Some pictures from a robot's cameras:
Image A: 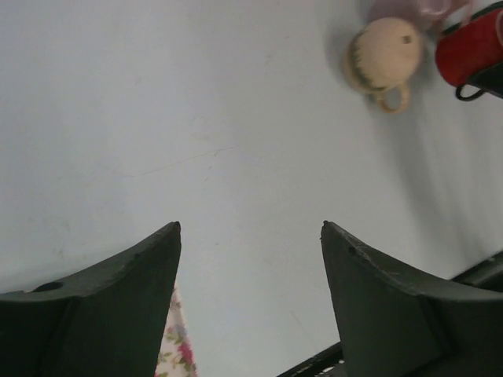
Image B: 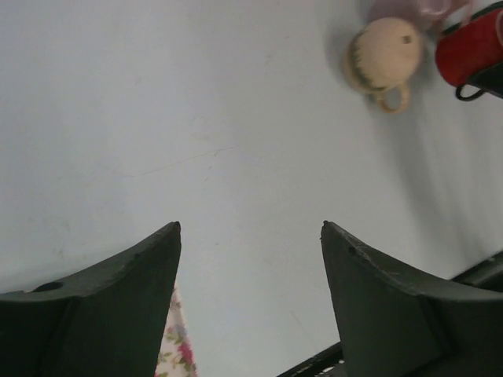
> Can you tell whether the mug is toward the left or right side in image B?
right
